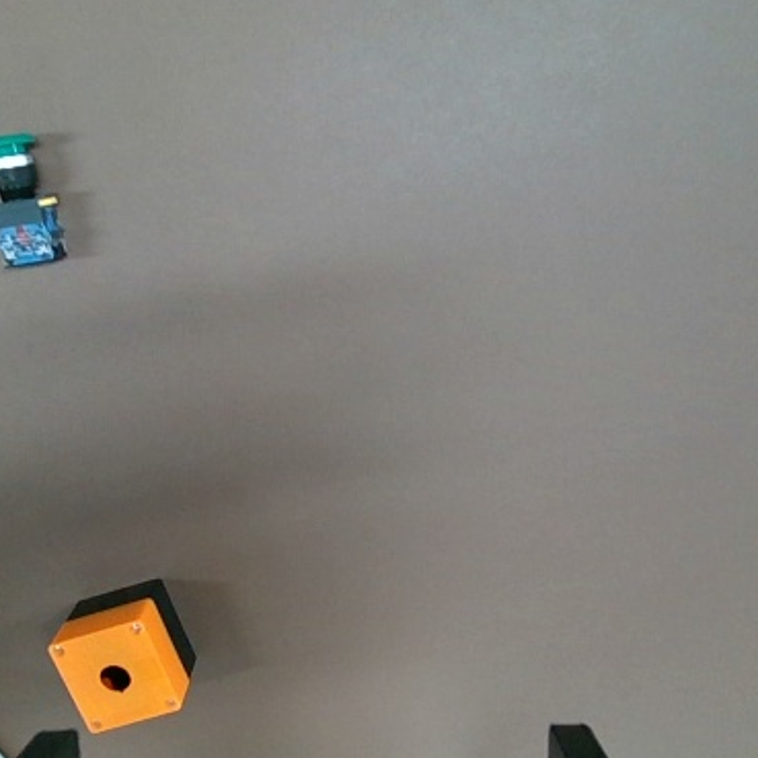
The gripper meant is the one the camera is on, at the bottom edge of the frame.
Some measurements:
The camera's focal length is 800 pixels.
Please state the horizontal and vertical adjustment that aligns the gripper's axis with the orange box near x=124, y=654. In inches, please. 6.2 in left / 5.1 in down
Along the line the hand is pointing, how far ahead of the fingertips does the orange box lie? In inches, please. 15.2 in
